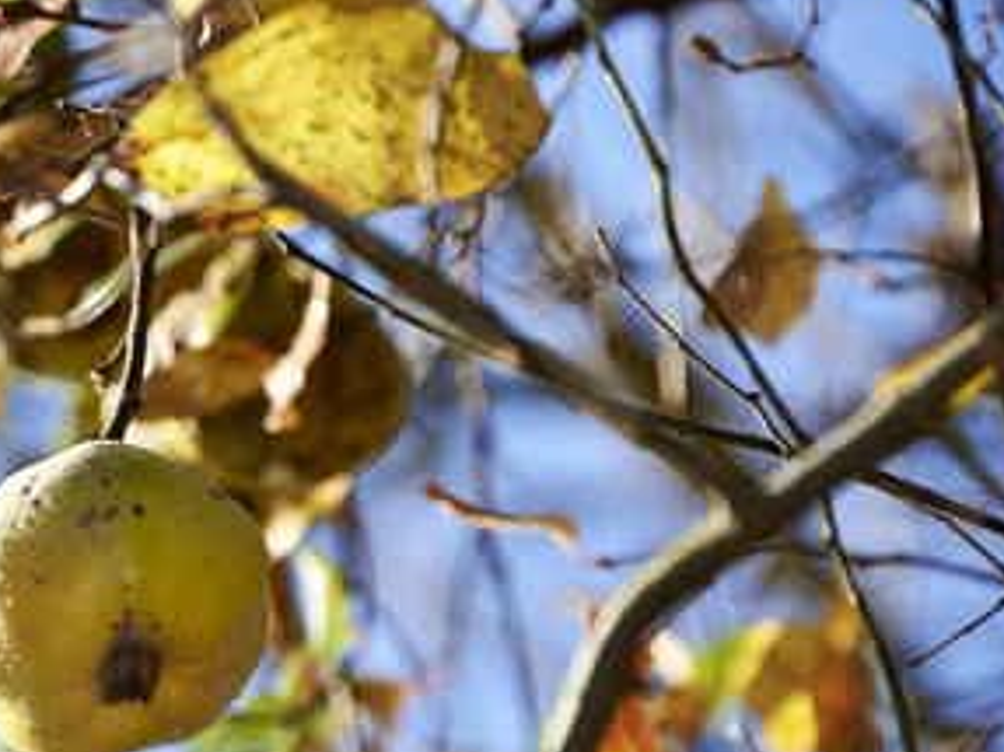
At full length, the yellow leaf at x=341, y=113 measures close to 0.081 metres.
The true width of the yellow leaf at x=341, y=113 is 0.041 metres.
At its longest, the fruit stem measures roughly 0.051 metres.
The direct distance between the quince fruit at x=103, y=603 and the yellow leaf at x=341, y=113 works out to 0.111 metres.
